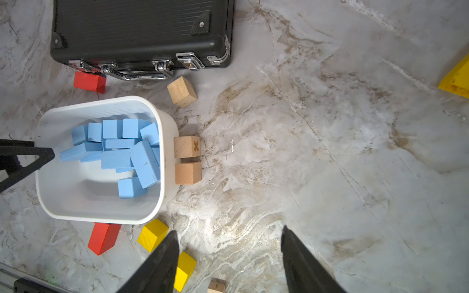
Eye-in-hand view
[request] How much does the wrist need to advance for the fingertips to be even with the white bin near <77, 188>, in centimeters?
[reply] Around 17.7 cm
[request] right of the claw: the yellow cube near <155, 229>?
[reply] Nope
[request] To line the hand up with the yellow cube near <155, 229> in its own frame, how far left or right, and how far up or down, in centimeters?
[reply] Left by 12.3 cm and down by 14.4 cm
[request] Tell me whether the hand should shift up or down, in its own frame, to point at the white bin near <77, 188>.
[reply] Down
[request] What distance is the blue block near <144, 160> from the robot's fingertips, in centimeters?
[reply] Around 20.3 cm
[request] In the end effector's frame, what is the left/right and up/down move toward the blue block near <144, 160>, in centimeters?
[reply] Left by 13.2 cm and down by 4.2 cm
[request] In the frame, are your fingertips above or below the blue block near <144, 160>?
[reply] Below
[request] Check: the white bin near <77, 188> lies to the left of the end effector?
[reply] Yep
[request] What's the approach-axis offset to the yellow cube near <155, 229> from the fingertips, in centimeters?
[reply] Around 11.8 cm
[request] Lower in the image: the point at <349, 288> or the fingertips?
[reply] The point at <349, 288>
